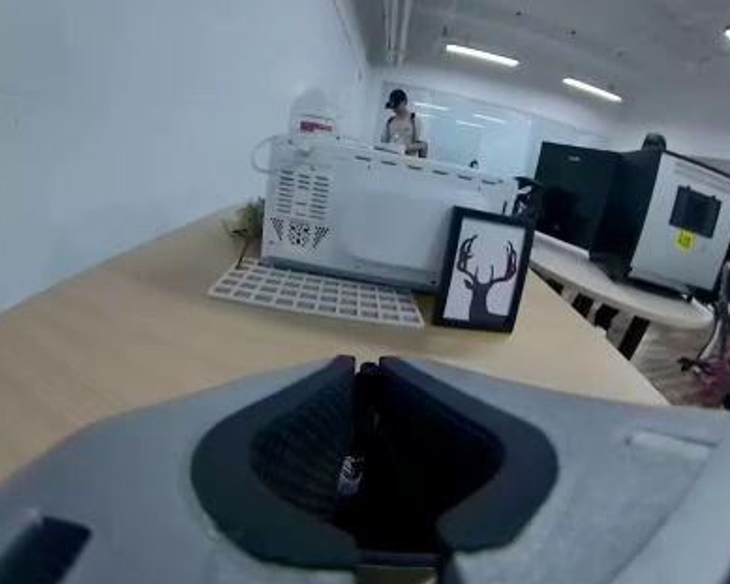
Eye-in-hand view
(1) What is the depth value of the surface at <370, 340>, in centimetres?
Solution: 42.9 cm
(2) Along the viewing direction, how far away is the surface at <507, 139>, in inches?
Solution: 182.9 in
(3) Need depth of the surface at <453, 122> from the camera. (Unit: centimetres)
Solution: 460.8 cm
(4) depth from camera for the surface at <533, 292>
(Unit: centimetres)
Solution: 66.9 cm
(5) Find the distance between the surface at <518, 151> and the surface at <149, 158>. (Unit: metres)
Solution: 6.040 m
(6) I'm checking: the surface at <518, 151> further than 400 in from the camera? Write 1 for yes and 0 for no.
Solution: 0
